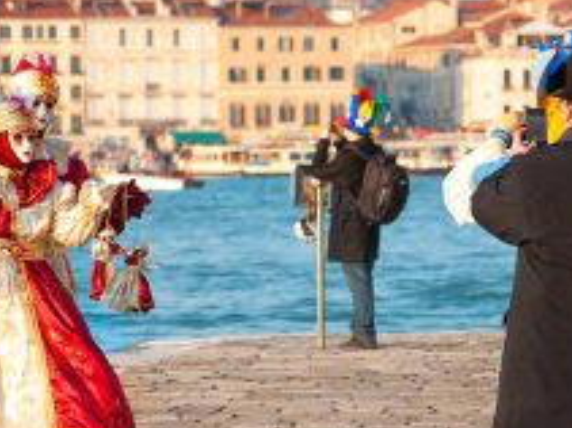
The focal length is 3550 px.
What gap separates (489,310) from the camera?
30.0 m

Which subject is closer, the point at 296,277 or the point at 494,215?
the point at 494,215

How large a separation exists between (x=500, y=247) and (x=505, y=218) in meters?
51.9

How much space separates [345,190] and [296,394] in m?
3.27

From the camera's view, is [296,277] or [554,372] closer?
[554,372]

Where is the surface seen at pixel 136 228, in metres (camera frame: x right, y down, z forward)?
(-2.87, 0.29, 68.42)

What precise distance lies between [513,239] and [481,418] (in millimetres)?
5610

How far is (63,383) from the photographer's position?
1004 centimetres

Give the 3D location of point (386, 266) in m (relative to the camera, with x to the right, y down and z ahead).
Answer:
(1.31, 0.69, 46.48)

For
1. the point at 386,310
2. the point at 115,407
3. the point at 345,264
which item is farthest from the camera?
the point at 386,310

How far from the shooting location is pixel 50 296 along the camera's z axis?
1015 cm

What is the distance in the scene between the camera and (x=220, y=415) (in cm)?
1310

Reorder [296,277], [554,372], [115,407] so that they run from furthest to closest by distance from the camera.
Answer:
[296,277], [115,407], [554,372]

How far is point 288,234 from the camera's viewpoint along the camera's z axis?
67.9 m

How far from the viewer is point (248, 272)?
4420cm

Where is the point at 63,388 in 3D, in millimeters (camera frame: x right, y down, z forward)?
(-627, 494, 10039)

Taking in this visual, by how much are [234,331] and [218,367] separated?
10363 mm

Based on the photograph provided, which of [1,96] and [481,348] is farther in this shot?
[481,348]

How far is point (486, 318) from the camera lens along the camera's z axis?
27.9 metres

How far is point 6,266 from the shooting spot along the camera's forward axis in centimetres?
1020

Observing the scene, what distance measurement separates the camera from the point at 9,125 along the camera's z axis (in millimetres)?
10357

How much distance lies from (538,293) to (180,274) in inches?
1436

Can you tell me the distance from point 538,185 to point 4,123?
3198 millimetres
